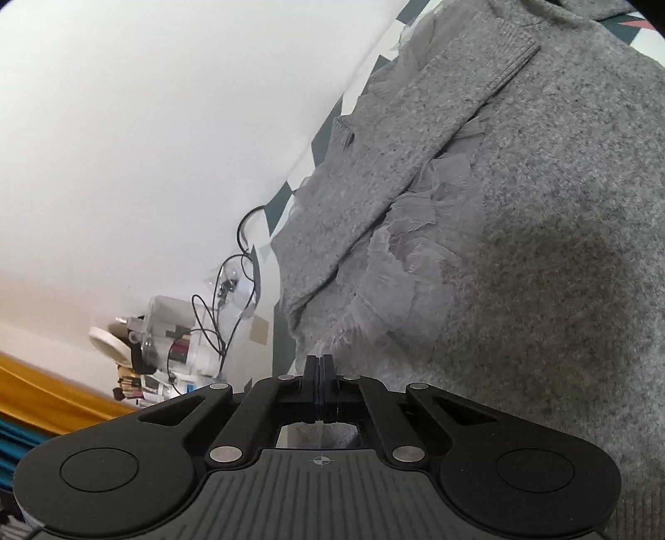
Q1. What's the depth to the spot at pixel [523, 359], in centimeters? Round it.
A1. 12 centimeters

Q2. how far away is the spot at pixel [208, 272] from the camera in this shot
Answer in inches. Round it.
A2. 28 inches

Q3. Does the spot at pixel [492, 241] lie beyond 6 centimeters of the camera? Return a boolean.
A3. true

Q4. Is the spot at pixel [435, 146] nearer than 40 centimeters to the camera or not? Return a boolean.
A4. true

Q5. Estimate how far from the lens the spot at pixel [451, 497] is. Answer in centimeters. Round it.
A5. 4 centimeters

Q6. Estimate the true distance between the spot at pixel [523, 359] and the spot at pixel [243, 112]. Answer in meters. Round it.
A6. 0.50 meters

